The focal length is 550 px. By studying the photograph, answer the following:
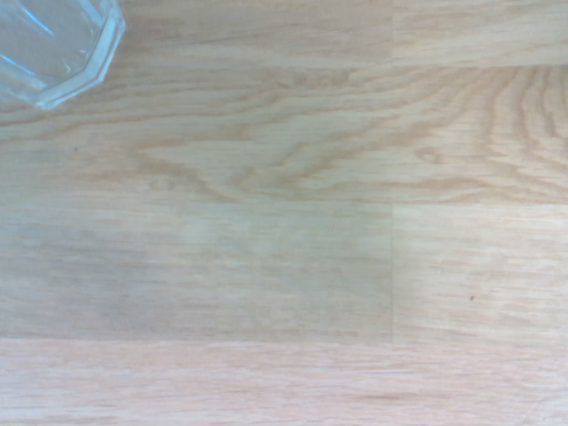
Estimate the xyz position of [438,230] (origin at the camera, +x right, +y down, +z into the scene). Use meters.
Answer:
(0.056, 0.006, 0.199)

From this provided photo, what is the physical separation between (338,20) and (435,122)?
0.171 feet

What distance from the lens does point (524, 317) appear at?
0.20 metres

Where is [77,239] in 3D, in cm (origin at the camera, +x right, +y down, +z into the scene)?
(-7.5, 1.0, 20.4)

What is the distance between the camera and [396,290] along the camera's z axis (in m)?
0.20

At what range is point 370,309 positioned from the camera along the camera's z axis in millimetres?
199

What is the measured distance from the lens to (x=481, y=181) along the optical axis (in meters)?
0.20

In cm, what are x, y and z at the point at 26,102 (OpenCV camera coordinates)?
(-9.5, -4.1, 20.5)

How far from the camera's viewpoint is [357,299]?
199 millimetres

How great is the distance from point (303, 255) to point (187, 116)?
67mm

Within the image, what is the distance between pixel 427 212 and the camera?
200mm

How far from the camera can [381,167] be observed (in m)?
0.20

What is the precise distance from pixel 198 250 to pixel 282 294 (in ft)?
0.11

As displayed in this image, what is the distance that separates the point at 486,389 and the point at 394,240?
2.39 inches

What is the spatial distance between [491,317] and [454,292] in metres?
0.01

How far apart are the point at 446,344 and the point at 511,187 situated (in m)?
0.06

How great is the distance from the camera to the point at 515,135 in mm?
200

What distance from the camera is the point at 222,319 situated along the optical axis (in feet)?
0.66
